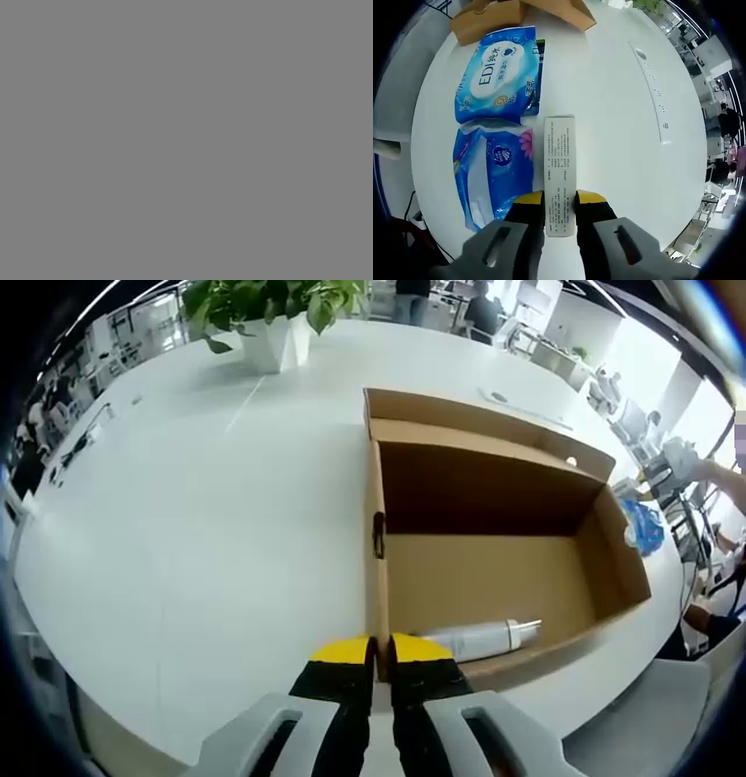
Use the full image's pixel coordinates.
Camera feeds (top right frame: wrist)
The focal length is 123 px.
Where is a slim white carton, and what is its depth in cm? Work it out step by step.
Pixel: (559, 168)
Edge pixels: (544, 176), (576, 176)
Size in pixels = 576 - 544 = 32 px
True size ≈ 2.7 cm
Distance = focal length * true size / size in pixels = 123 * 2.7 / 32 = 10.4 cm
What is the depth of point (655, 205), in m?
0.183
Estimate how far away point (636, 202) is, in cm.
17.5
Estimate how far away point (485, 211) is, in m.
0.083
